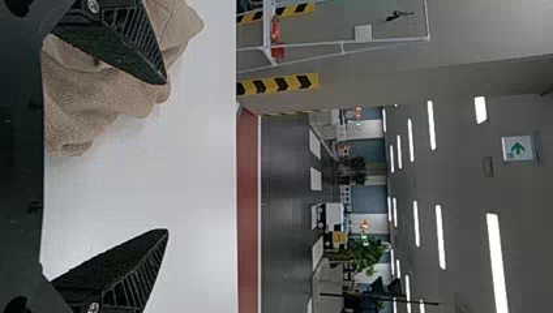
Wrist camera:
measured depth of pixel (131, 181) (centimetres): 34
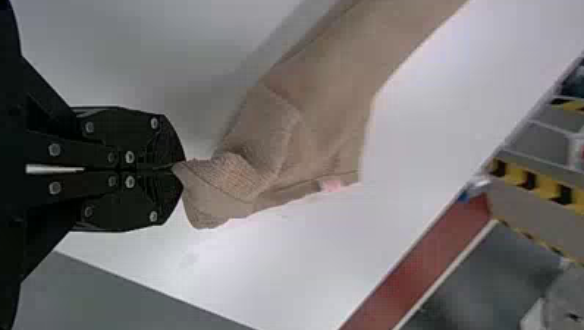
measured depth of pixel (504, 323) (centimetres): 459
